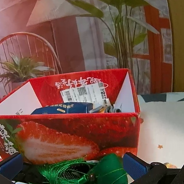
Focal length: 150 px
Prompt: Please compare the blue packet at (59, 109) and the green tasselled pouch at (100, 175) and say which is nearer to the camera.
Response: green tasselled pouch

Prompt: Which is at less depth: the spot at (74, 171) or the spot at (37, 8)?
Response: spot at (74, 171)

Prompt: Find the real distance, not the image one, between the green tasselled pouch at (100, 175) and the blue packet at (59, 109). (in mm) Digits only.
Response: 187

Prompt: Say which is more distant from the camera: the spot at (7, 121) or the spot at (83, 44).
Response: spot at (83, 44)

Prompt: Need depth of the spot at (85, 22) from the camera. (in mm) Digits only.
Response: 589

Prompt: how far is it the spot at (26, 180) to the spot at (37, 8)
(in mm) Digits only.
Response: 649

